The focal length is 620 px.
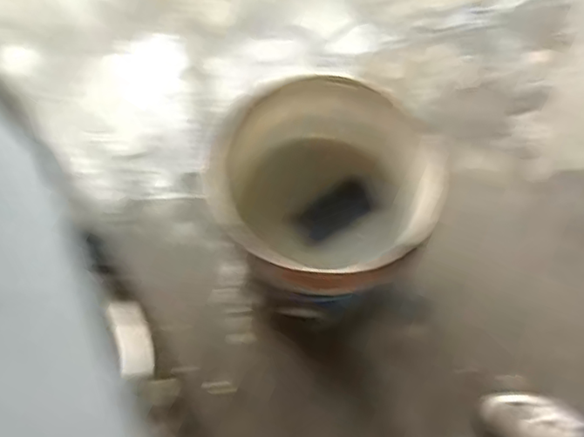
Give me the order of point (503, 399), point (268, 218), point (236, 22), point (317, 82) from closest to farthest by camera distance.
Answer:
point (317, 82), point (503, 399), point (268, 218), point (236, 22)

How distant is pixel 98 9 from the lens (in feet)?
4.663

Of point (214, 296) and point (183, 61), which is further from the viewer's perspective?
point (183, 61)

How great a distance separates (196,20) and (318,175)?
51.9cm

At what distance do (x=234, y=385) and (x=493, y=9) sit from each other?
104.9 centimetres

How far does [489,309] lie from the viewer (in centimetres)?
115.1

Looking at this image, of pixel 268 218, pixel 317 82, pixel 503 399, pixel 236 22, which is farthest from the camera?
pixel 236 22

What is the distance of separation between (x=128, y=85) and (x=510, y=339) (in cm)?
92.0

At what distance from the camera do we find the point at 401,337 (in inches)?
44.25

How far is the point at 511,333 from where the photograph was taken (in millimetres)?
1140

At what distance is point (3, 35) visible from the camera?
1.340 meters

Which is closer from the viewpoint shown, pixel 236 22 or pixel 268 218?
pixel 268 218

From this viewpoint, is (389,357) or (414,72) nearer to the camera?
(389,357)

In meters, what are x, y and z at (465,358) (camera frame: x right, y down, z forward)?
(0.313, 0.252, 1.119)

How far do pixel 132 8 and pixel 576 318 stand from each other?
1.139 metres

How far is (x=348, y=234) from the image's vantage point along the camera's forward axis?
1.010 m

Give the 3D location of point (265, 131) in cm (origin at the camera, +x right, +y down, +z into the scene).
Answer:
(-4.5, -14.7, 104.4)

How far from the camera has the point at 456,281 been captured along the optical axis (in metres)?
1.162

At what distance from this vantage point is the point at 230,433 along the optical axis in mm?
1044

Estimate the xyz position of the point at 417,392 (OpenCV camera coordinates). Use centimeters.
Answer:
(22.1, 30.7, 110.1)

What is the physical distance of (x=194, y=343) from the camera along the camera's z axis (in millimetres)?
1094

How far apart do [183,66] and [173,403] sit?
2.474 ft

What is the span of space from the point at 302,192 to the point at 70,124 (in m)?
0.510
